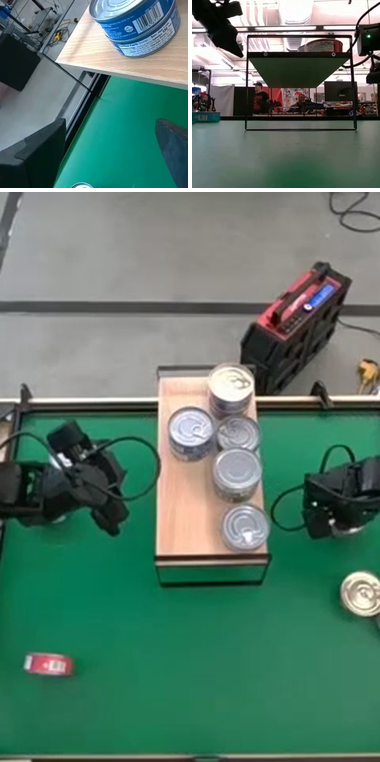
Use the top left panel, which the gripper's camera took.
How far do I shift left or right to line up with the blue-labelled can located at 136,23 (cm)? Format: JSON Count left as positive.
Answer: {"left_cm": -2.9}
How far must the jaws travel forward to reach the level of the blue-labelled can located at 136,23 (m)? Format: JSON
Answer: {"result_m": 0.079}
